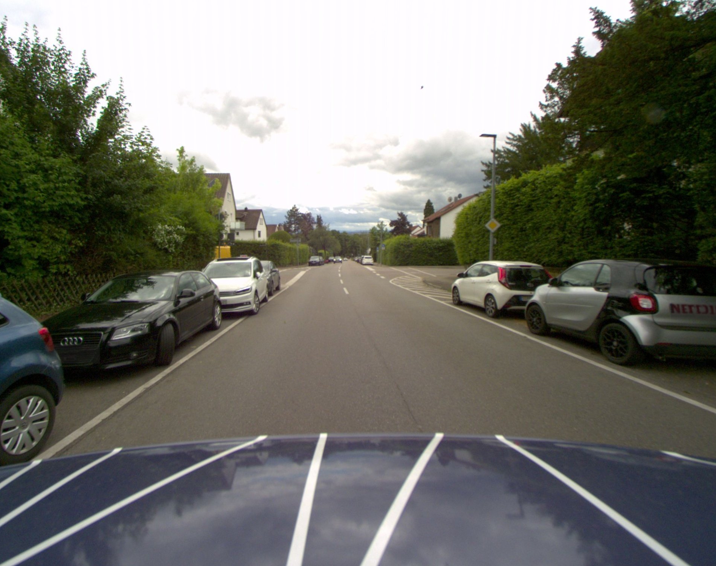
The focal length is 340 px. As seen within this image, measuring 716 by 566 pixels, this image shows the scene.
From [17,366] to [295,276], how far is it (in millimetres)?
25072

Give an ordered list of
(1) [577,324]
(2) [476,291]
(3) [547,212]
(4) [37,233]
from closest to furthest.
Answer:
1. (1) [577,324]
2. (4) [37,233]
3. (2) [476,291]
4. (3) [547,212]

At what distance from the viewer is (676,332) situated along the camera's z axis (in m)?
4.99

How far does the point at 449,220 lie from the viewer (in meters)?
50.7

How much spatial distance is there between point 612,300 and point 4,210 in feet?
34.3

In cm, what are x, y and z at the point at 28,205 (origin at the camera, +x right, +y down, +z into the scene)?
(-648, -150, 603)

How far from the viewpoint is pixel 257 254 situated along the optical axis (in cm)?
3656

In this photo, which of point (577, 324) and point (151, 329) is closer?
point (151, 329)

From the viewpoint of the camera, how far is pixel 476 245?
1988 centimetres

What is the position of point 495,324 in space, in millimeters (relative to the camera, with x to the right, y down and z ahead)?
(3347, 994, 8989)

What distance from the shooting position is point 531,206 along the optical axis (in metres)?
14.2

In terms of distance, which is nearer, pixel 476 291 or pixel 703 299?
pixel 703 299

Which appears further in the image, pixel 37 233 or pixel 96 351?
pixel 37 233

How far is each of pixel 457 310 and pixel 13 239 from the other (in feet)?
36.1

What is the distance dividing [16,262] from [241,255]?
31.4 m

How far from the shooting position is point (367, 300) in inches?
514

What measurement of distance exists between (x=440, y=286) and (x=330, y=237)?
58490 mm

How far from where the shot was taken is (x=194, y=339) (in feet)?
19.9

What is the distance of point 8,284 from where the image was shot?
6.25m

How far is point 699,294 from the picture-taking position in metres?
5.02

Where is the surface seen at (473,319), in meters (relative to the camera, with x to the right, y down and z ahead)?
(3.00, 0.95, 9.55)

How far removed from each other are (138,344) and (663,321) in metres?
7.00

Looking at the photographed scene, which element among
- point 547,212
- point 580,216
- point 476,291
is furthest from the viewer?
point 547,212
